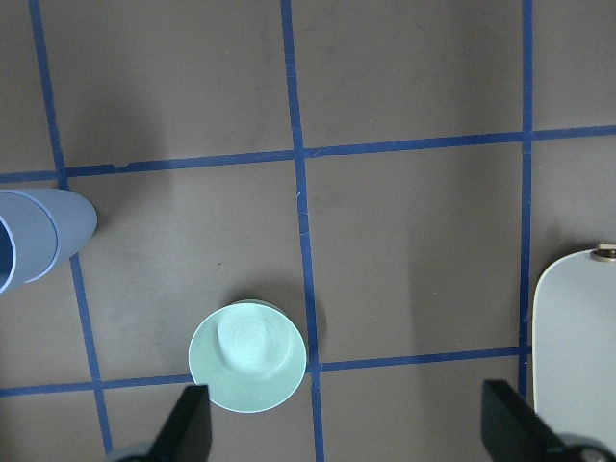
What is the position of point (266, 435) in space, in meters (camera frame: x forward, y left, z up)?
(0.518, 0.051, -0.237)

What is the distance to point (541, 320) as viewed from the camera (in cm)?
49.1

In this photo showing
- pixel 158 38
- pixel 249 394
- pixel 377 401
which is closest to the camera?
pixel 158 38

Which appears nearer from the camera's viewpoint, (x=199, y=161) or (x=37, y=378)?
(x=199, y=161)

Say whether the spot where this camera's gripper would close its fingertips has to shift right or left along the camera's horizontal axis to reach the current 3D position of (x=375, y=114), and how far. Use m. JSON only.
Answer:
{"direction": "right", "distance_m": 0.055}

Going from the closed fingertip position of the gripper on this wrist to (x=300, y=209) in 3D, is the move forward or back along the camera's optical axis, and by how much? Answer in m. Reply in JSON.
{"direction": "forward", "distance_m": 0.309}

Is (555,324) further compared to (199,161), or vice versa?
(555,324)

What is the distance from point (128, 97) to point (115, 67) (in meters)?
0.030

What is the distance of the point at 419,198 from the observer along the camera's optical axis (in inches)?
18.51

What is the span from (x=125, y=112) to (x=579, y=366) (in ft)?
1.842

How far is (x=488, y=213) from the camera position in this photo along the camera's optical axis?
47.4 centimetres

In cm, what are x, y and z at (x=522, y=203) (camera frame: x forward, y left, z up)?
(47.3, -22.4, 2.9)

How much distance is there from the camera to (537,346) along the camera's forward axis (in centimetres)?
49.7

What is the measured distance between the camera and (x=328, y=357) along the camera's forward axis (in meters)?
0.501

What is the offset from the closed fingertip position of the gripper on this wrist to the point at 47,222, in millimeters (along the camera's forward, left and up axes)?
(199, 223, 64)

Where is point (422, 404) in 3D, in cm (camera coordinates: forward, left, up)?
(51.5, -12.9, -20.0)

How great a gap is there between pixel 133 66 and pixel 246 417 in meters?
0.395

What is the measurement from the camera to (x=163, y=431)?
11.7 cm

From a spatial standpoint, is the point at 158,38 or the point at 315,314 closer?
the point at 158,38

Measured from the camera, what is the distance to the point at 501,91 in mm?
452

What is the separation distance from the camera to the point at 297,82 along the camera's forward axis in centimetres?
44.6

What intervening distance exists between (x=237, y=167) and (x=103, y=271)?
183 mm

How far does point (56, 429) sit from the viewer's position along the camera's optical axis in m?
0.511

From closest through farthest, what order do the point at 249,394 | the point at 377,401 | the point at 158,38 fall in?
the point at 158,38
the point at 249,394
the point at 377,401

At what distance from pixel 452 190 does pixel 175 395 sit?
1.247 ft

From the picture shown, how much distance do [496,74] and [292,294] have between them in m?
0.308

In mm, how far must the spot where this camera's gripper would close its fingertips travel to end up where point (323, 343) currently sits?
345
